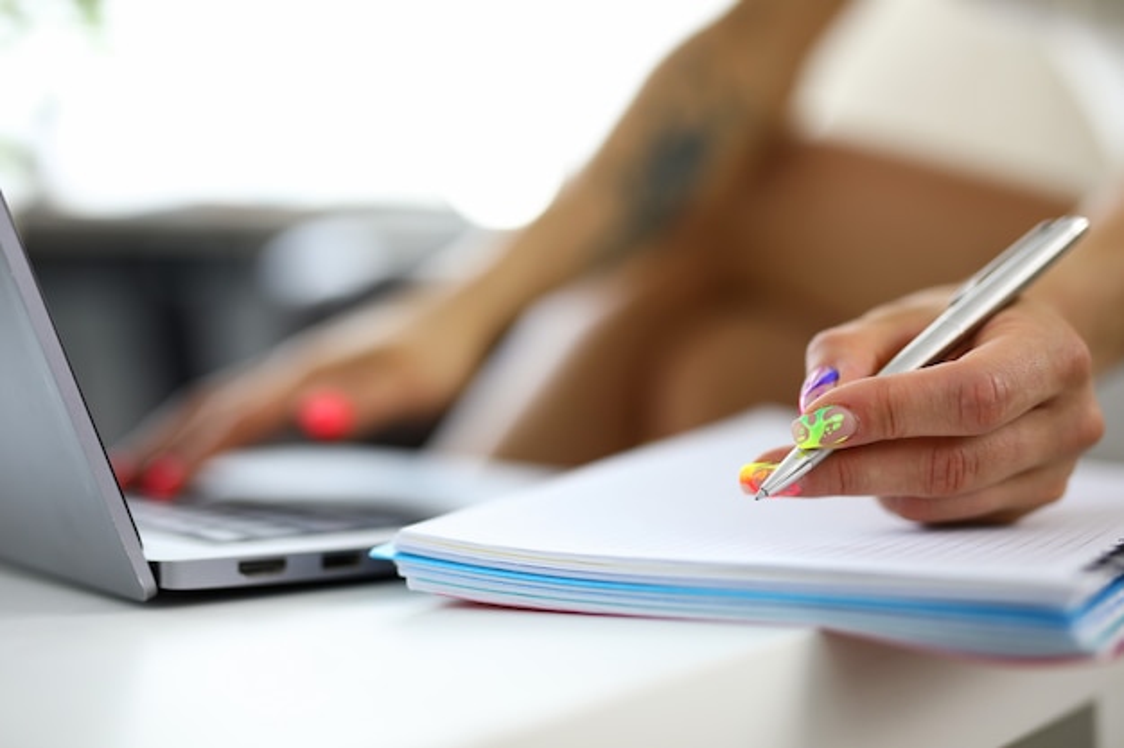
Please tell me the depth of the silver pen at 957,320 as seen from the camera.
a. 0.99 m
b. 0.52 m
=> b
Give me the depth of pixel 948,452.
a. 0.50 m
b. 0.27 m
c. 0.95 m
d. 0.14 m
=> a
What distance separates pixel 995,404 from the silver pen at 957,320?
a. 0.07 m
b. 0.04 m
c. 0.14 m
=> b
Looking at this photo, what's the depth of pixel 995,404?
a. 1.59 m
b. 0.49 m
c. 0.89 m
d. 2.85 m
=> b
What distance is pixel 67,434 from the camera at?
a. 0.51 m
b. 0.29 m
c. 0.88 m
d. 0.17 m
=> a
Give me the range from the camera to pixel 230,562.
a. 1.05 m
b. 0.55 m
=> b
